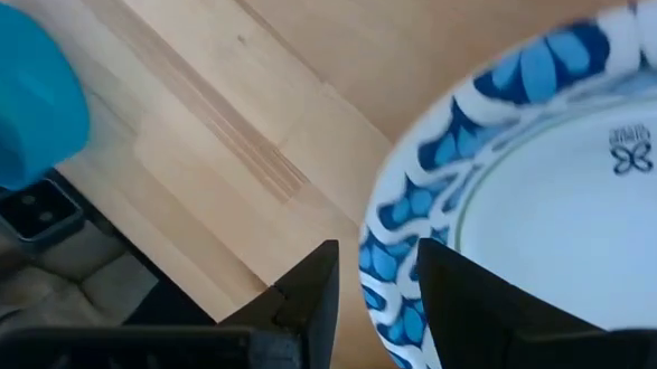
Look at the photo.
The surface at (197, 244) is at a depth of 253 millimeters.
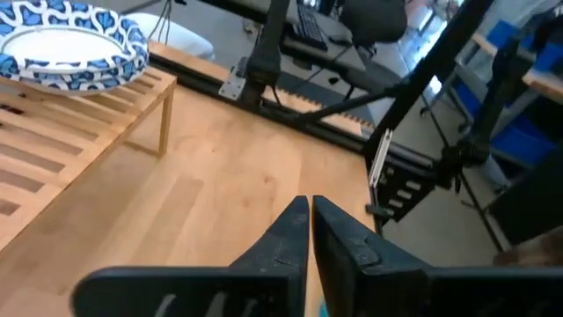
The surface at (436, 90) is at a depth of 3181 millimeters.
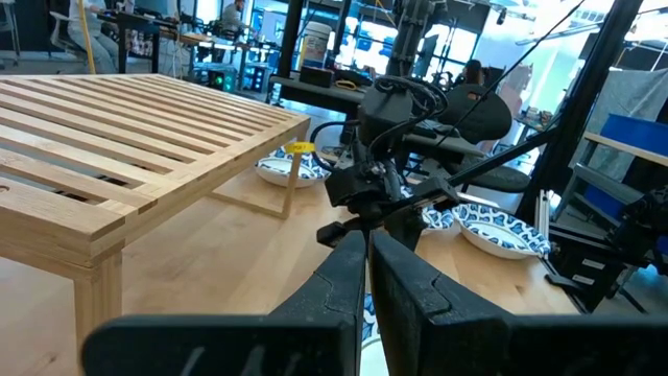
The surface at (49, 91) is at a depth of 309 millimeters.
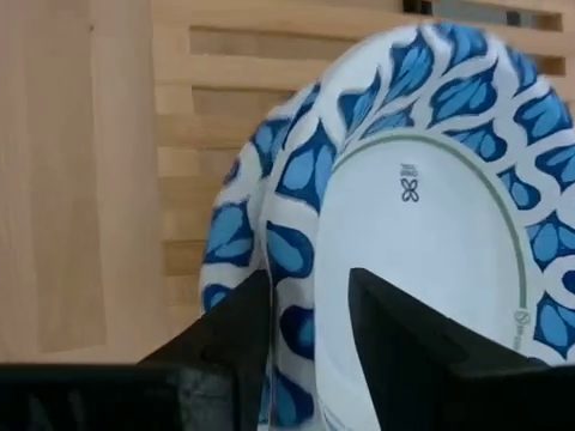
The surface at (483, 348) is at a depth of 63 millimeters.
